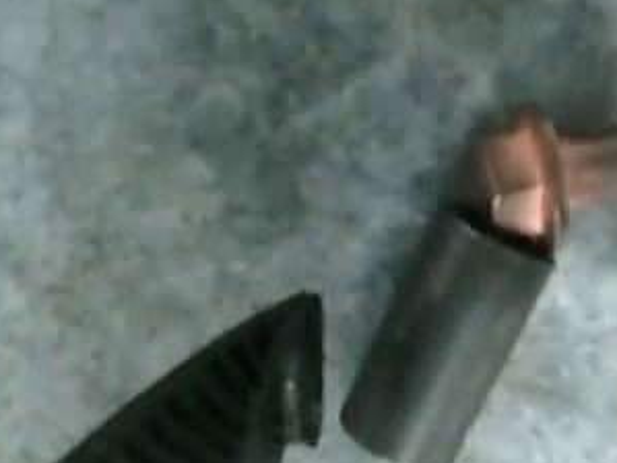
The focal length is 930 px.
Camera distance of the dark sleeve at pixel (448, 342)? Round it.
about 12 cm
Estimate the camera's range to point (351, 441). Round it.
about 14 cm
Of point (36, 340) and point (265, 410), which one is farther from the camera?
point (36, 340)
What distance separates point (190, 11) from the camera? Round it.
about 13 cm
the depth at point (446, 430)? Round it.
about 13 cm
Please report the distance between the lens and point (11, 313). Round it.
about 14 cm
